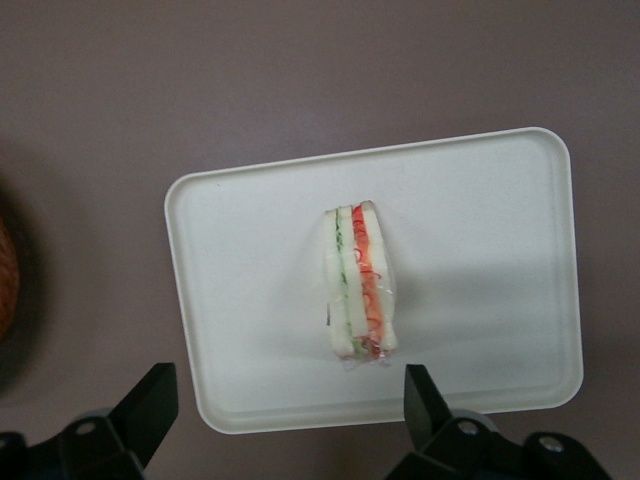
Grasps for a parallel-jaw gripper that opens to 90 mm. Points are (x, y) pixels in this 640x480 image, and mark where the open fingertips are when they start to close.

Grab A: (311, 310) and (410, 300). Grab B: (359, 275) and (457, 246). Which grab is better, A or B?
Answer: A

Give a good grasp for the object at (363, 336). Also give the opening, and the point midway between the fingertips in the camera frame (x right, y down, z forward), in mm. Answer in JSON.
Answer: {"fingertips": [[314, 283], [402, 276]], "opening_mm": 75, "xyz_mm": [30, 30, 331]}

